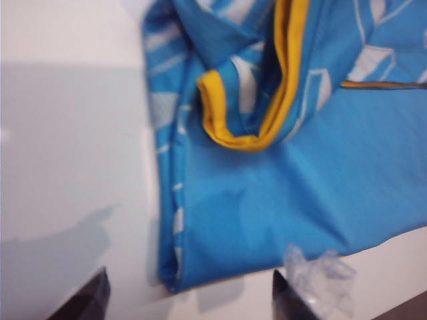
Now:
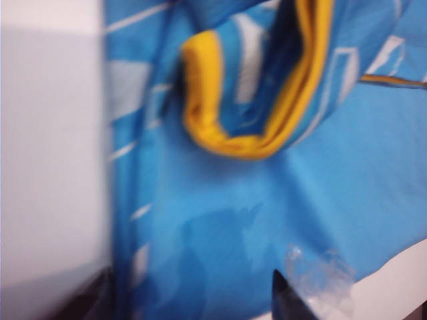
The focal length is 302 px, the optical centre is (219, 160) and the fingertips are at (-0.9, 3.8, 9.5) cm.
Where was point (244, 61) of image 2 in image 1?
[241, 86]
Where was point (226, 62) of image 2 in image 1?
[227, 88]
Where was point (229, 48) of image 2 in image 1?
[229, 78]
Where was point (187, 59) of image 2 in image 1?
[199, 88]
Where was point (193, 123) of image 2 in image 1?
[208, 129]
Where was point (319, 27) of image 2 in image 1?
[291, 60]
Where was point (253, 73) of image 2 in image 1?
[250, 93]
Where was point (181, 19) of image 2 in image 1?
[195, 62]
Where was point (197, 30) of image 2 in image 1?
[206, 69]
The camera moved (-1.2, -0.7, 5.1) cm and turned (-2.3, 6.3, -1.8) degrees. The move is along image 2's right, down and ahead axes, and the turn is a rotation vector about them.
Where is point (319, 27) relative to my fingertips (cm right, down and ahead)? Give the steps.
Match in image 1: (291, 60)
Lens distortion: small
With the camera's turn undone = (291, 60) rotated by (2.3, -6.3, 1.8) degrees = (261, 50)
Shift in x = 261 - 319 = -58 px
Pixels from centre = 261 - 219 = 42 px
Depth = (focal length * move right - pixels from centre * move ahead) / shift = (302 * (-1.2) - 42 * 5.1) / (-58) = (-362.4 - 214.2) / (-58) = -576.6 / (-58) = 9.9 cm
Right of the camera = (x - centre x) * depth / focal length = (319 - 219) * 9.9 / 302 = 3.3 cm
Down from the camera = (y - centre y) * depth / focal length = (27 - 160) * 9.9 / 302 = -4.4 cm
From the fingertips = (right, down, depth) - fingertips = (3.3, -4.4, 9.9) - (-0.9, 3.8, 9.5) = (4.2, -8.2, 0.4) cm
Between the fingers? no
